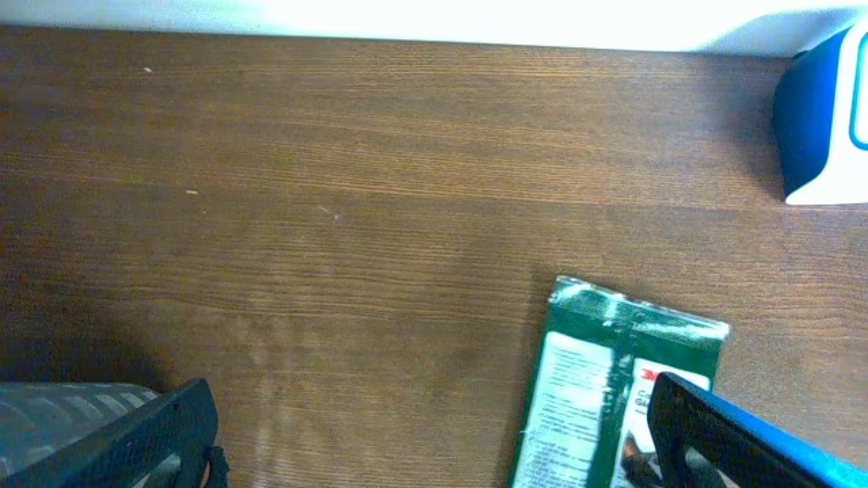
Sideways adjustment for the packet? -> Taken left-right from the claw, the packet is located 6 inches to the right.
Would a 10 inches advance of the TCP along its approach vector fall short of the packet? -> Nope
